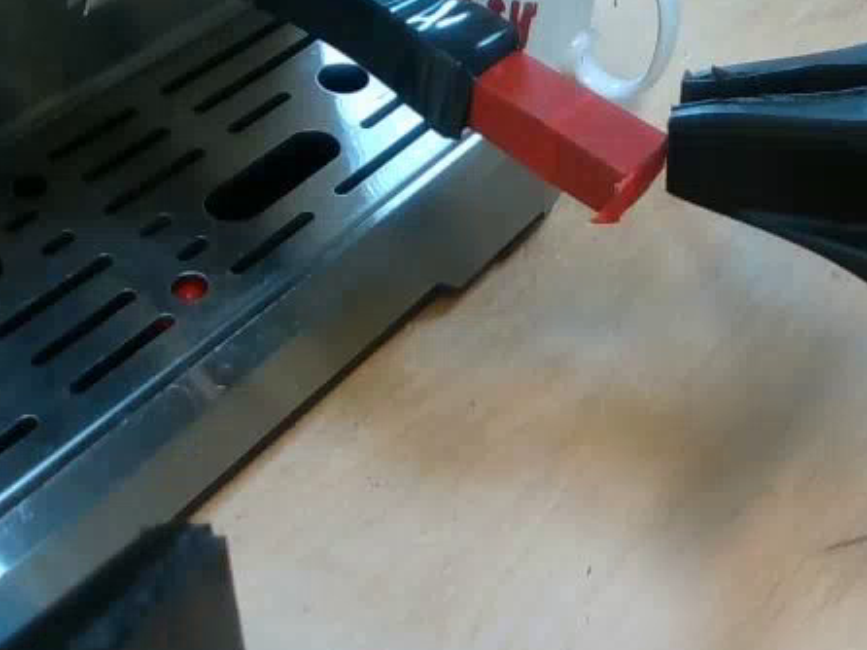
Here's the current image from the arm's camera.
Query: 1.4 inches wide hole, the red block seen at (562, 129) pass or not
Reply YES or NO.
Result: YES.
Query: What is the longest measurement of the red block seen at (562, 129)?
Result: I'd say 1.9 inches.
Query: From where this photo was taken, how far away is the red block seen at (562, 129)?
Result: It's about 10.8 inches away.
Query: How do the bare wooden table seen at (661, 481) and the drip tray seen at (100, 324) compare, which is closer to the camera?
Result: Closer: the drip tray
